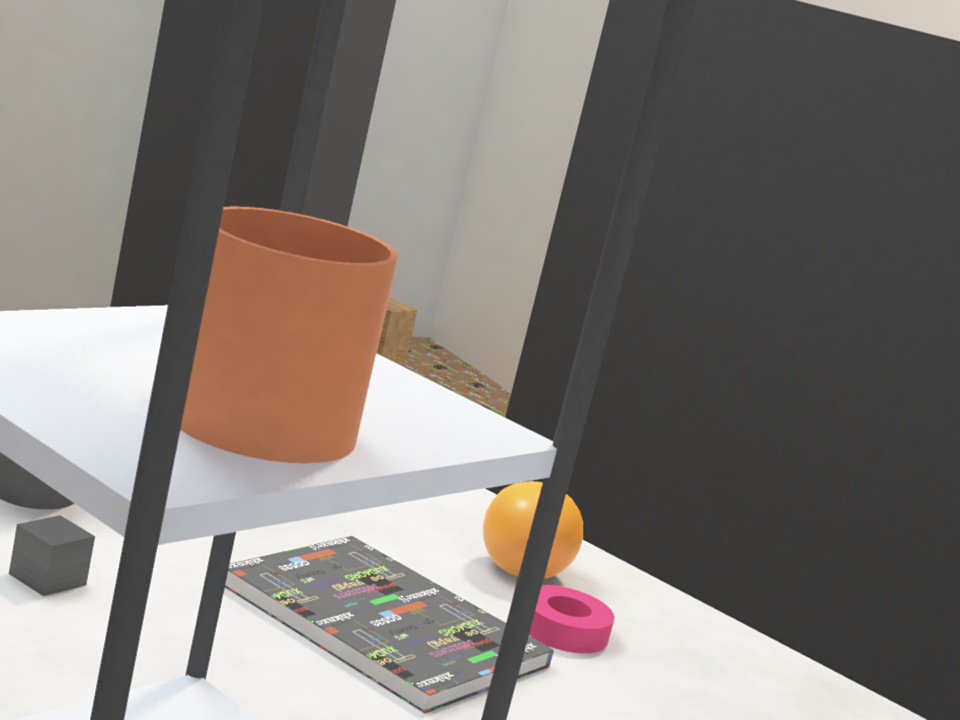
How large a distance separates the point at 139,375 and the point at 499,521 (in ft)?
1.694

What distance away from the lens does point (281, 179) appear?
2.827m

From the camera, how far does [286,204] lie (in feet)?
2.756

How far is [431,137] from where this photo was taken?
16.424ft

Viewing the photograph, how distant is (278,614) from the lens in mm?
1037

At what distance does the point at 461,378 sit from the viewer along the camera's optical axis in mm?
4902

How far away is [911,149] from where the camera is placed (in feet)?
4.600

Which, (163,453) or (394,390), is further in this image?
(394,390)

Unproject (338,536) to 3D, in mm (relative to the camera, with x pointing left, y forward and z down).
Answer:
(104, 1191, 130)

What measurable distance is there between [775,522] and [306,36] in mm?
1553

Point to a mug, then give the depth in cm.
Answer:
(288, 336), 61.8 cm

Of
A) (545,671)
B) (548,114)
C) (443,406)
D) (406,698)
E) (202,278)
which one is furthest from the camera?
(548,114)

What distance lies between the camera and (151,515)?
21.73 inches

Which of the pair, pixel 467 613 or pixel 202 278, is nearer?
pixel 202 278

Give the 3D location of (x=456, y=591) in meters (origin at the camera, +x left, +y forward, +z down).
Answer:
(0.017, 1.146, 0.164)

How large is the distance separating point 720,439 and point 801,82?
342 mm

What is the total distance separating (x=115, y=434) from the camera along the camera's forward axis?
621 mm

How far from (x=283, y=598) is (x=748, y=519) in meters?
0.620
